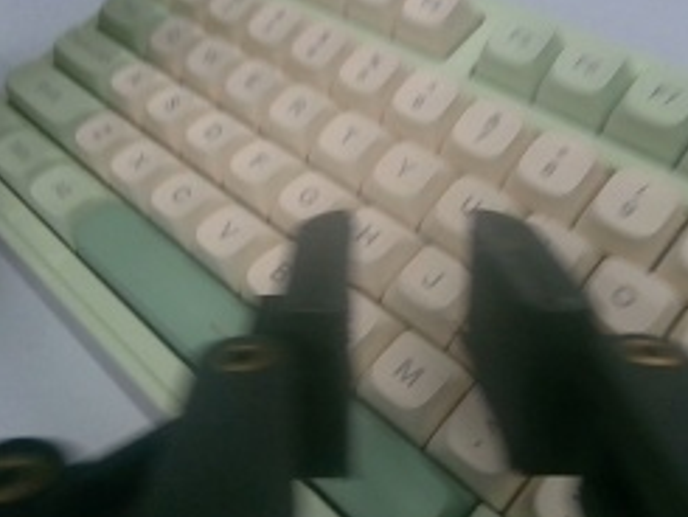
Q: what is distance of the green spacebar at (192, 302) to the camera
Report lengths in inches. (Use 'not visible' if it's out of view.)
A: Looks like 5.5 inches.
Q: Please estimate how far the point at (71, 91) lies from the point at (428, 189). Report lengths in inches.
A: About 4.6 inches.
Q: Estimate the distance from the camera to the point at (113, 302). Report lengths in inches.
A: Somewhere near 5.9 inches.
